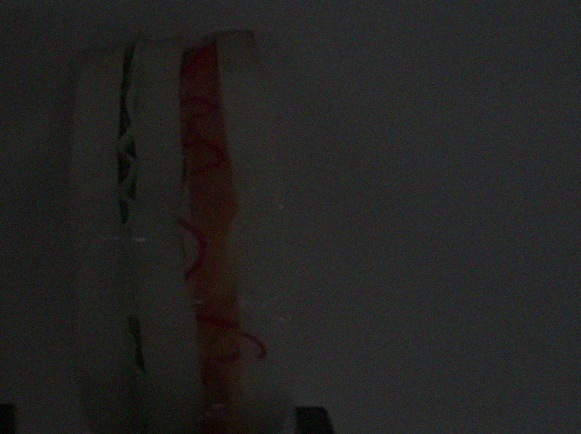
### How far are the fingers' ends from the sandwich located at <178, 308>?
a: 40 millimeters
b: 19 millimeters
a

